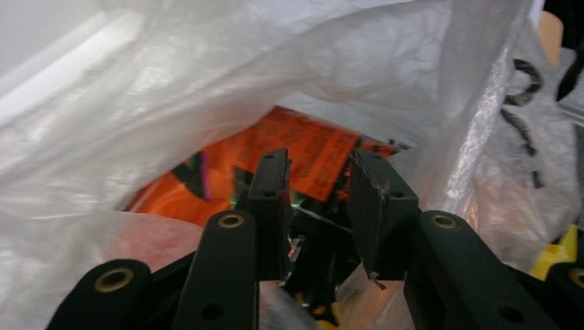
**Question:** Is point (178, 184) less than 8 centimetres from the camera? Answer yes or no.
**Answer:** No.

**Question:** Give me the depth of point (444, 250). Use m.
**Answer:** ~0.056 metres.

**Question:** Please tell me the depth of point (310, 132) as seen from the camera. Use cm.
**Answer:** ~16.6 centimetres.

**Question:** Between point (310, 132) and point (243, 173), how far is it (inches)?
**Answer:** ~1.8 inches.

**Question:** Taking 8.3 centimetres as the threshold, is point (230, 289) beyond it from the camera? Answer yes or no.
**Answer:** No.

